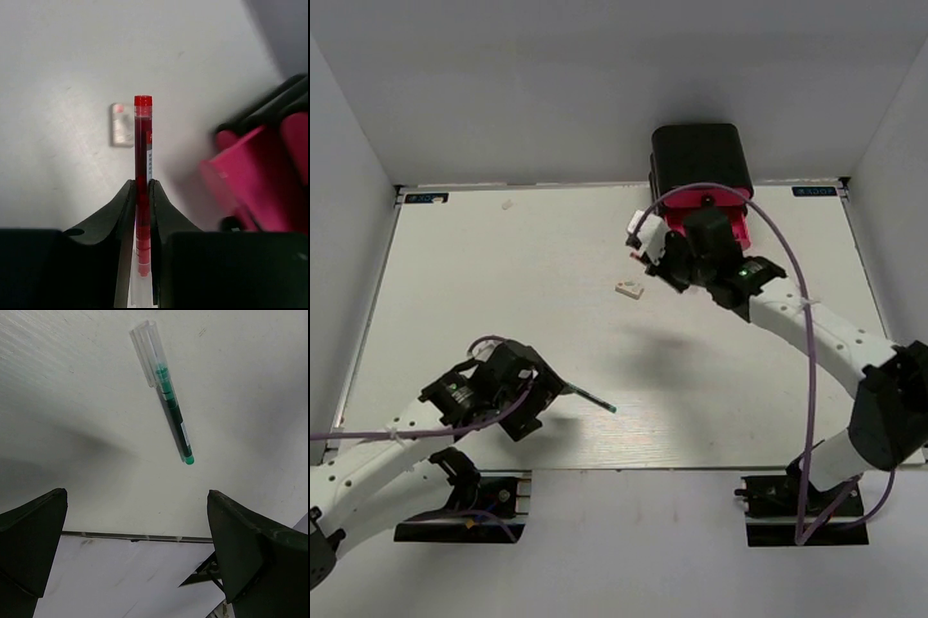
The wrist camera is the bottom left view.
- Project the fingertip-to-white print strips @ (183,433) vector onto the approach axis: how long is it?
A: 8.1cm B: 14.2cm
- A
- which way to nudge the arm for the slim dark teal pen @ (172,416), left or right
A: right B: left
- A
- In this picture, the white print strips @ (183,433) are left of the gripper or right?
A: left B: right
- B
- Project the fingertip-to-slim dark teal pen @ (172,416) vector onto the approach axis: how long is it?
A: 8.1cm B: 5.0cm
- A
